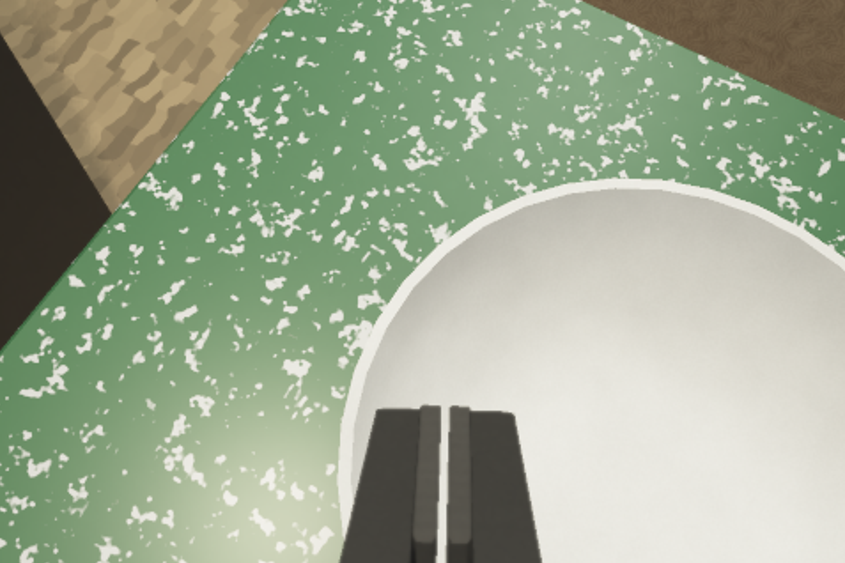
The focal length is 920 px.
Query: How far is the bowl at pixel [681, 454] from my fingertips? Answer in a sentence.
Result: The distance separating the bowl at pixel [681, 454] from the fingertips is 16.6 centimetres.
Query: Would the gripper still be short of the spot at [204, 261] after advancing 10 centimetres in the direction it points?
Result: Yes.
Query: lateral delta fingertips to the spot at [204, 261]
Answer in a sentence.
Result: The off-center distance of the spot at [204, 261] from the gripper centerline is 7.5 centimetres left.
